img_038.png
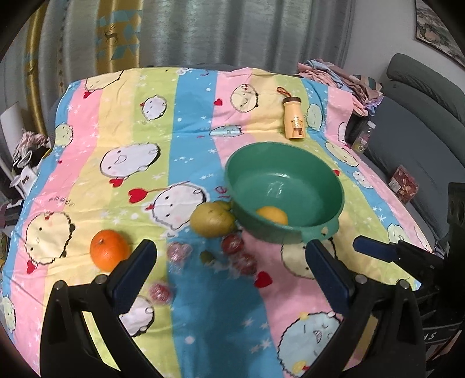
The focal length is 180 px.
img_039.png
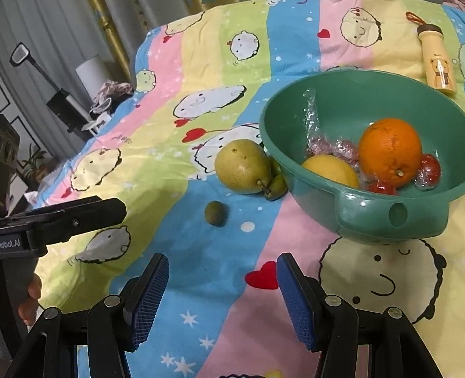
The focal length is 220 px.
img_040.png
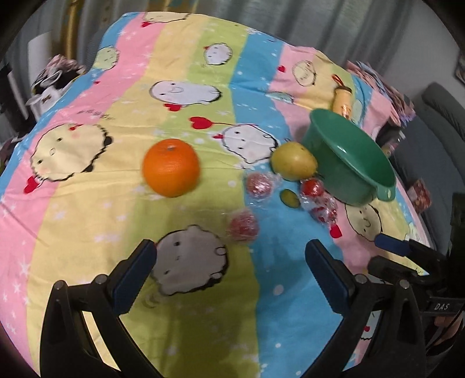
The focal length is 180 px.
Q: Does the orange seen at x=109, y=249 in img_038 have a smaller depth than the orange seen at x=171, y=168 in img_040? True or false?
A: false
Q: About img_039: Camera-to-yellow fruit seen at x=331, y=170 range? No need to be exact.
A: roughly 6 in
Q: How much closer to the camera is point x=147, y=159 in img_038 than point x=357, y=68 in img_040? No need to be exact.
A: 6 in
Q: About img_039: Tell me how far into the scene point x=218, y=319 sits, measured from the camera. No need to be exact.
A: roughly 6 in
